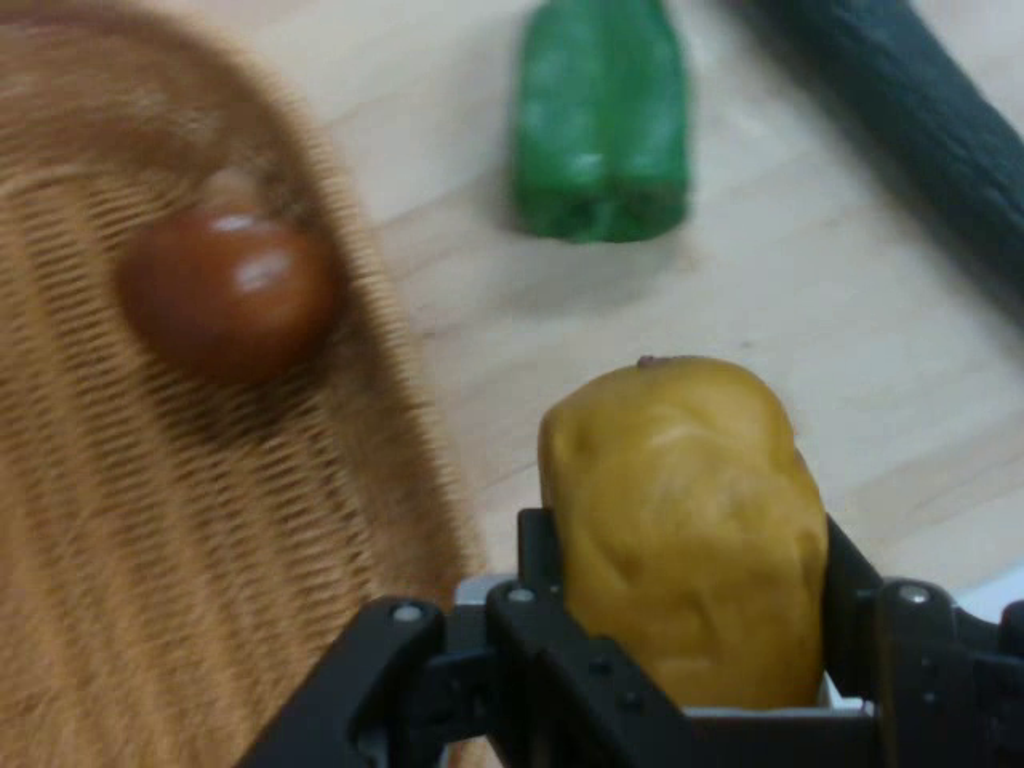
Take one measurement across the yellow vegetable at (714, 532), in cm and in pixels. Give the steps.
Actual span ≈ 4.2 cm
Edge pixels: (559, 532), (826, 532)
Span in the image = 826 - 559 = 267 px
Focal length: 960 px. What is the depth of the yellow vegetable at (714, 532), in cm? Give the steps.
Distance = focal length × actual span / span in the image = 960 × 4.2 / 267 = 15.1 cm
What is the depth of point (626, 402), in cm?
16.7
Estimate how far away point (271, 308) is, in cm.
31.1
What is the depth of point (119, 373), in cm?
37.3
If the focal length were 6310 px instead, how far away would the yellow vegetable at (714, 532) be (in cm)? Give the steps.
Distance = focal length × actual span / span in the image = 6310 × 4.2 / 267 = 99.3 cm
